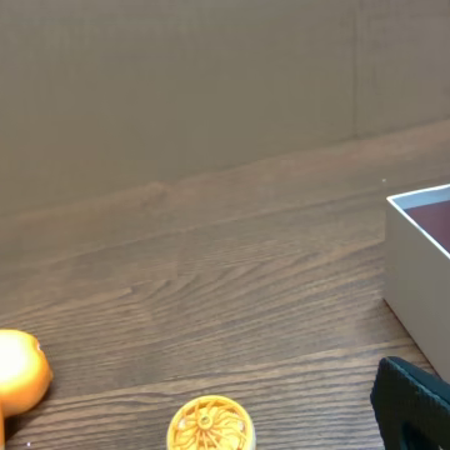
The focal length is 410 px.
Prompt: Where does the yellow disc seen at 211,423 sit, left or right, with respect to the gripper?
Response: right

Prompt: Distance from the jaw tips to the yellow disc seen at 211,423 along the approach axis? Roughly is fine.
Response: approx. 9 cm

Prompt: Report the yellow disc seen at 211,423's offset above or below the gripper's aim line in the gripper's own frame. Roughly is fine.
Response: 14 cm down

